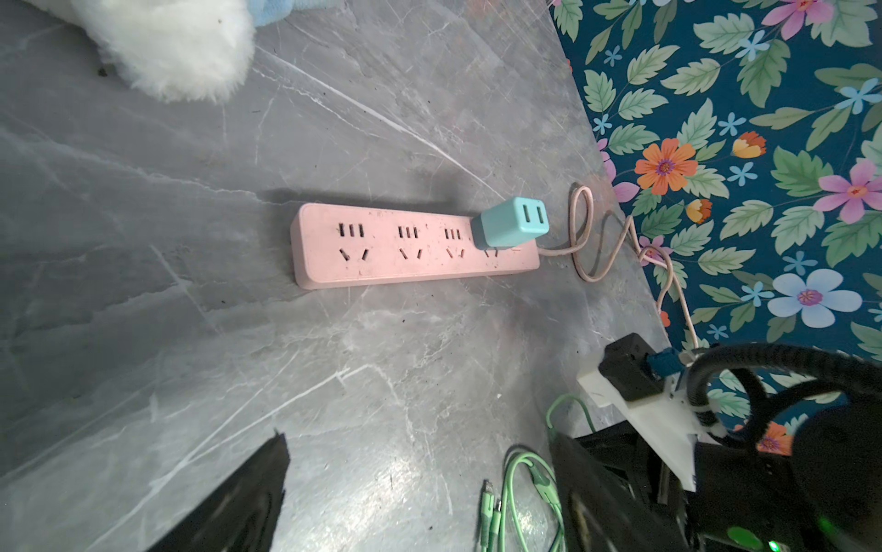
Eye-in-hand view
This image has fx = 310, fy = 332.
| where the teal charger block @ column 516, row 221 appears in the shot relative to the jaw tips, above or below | Above. |
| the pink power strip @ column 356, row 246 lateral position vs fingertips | 4.2 centimeters left. |
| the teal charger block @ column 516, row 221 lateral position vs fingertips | 6.4 centimeters right. |
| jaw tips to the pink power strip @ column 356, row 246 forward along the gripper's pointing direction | 11.3 centimeters. |
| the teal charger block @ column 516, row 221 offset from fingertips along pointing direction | 15.0 centimeters. |
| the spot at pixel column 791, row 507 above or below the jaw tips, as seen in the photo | Below. |
